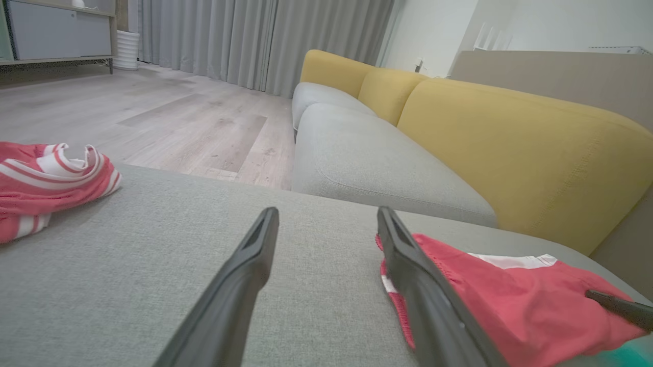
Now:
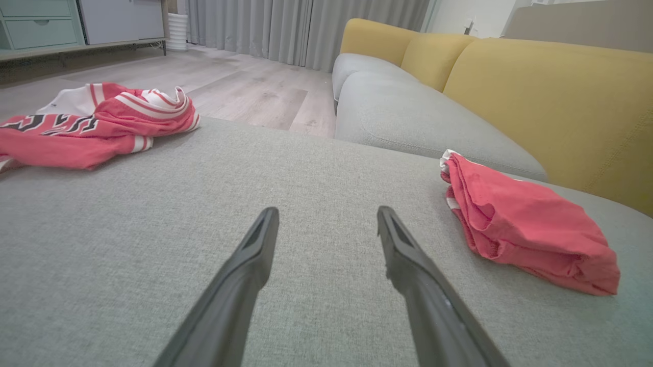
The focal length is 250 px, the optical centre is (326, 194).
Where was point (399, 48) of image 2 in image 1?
[356, 80]
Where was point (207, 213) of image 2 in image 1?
[102, 343]
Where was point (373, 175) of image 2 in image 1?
[326, 249]
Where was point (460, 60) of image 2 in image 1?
[412, 97]
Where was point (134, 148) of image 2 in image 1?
[19, 232]
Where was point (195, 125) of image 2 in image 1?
[112, 188]
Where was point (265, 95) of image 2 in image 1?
[221, 120]
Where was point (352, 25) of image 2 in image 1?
[311, 56]
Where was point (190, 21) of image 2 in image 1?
[143, 40]
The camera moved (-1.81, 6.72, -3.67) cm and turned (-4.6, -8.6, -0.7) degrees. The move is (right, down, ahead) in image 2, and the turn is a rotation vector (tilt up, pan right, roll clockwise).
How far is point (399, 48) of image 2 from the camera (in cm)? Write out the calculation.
Match in image 1: (356, 80)
Lens distortion: small
Corrected for the turn = (356, 80) rotated by (4.6, 8.6, 0.7) degrees = (399, 51)
Shift in y = 51 - 48 = 3 px, too small to triangulate
Estimated depth ≈ 251.2 cm
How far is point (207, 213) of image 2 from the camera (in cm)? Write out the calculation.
Match in image 1: (102, 343)
Lens distortion: too large to triangulate
Estimated depth ≈ 22.3 cm
